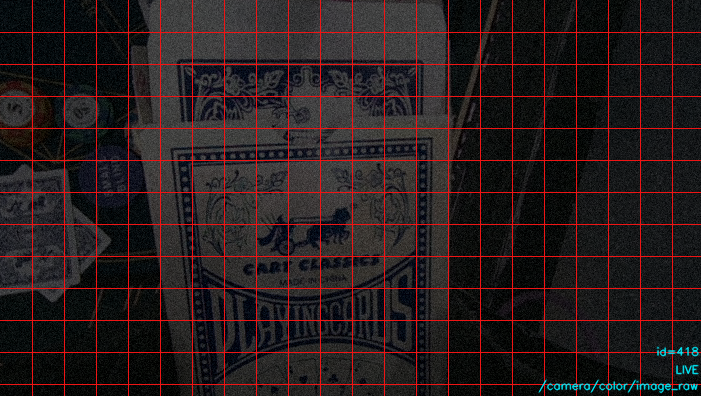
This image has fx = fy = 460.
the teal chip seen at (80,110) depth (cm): 33.5
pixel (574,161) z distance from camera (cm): 39.3
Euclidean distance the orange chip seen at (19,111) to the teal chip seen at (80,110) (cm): 3.8
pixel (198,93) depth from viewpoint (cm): 9.2
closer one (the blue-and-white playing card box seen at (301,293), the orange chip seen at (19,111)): blue-and-white playing card box
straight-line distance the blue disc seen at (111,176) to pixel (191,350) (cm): 29.1
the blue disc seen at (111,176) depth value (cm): 34.1
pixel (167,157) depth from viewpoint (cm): 9.0
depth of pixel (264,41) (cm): 9.4
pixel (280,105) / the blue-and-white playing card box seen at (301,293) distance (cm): 4.0
